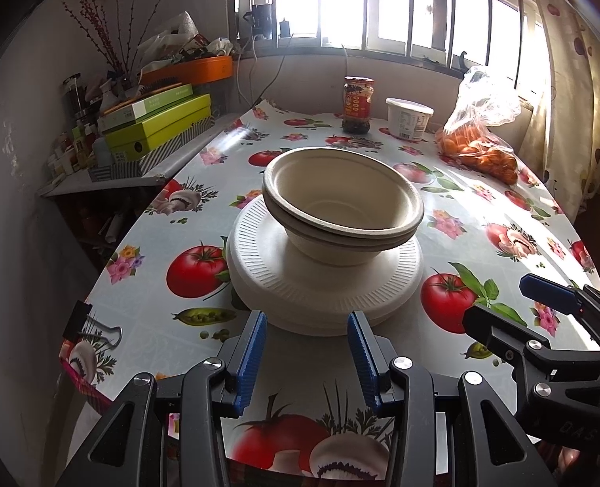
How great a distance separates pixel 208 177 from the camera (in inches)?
14.32

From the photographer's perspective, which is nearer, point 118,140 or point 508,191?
point 508,191

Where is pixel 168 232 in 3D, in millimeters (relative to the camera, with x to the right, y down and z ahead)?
(-162, -15, 268)

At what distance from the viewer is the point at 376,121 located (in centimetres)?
61.6

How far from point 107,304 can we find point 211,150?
32.6 centimetres

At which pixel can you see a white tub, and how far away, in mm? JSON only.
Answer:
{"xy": [408, 119], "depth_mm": 463}

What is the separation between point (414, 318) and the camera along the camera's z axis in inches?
7.04

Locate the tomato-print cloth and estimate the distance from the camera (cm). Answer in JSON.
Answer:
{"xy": [445, 235], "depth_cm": 25.3}

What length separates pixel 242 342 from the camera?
0.092 m

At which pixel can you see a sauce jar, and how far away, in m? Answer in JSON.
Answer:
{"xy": [358, 105], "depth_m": 0.465}

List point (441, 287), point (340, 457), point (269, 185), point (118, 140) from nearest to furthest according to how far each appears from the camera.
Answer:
point (340, 457)
point (269, 185)
point (441, 287)
point (118, 140)

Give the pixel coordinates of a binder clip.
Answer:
(76, 321)

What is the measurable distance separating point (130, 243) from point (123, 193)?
703 millimetres

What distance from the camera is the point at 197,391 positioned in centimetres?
6.1

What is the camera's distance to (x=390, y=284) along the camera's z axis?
184mm

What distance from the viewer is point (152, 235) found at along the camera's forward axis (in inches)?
10.44

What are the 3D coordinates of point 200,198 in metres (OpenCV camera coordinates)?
(-0.139, -0.064, 0.319)

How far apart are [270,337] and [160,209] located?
0.804ft

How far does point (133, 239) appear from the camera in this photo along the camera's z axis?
257mm

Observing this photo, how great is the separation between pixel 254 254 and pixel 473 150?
1.659 ft
